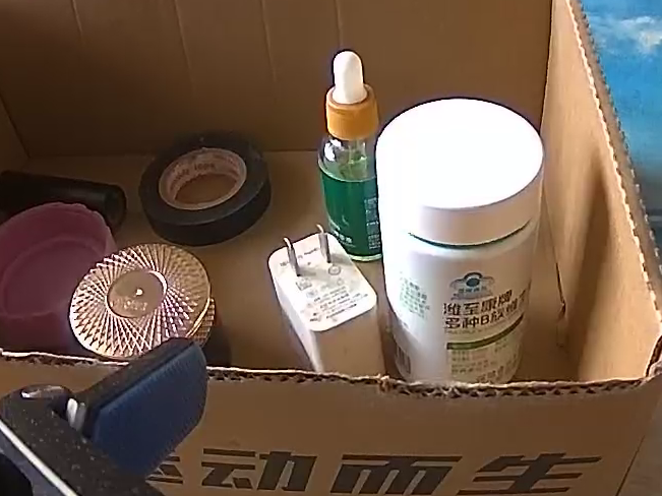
Horizontally in the camera view, the space between the white charger and the black tape roll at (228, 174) lies on which side of the white charger, left or right? Return JSON.
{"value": "left"}
Mirror this picture across its vertical midline: is the black tape roll now right or left of centre? Return JSON.
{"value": "right"}
To keep a tool well away from the white bottle at (460, 165), on which side of the white charger should it wait, right or left in the image? Return JSON.
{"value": "left"}
When adding a border on one side to centre the pink lid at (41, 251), which side is left without a border, right or left? Return JSON.
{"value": "right"}
Reading this photo left to right like a line of text, which comes first, the pink lid or the white bottle at (460, 165)? Return JSON.
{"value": "the pink lid"}
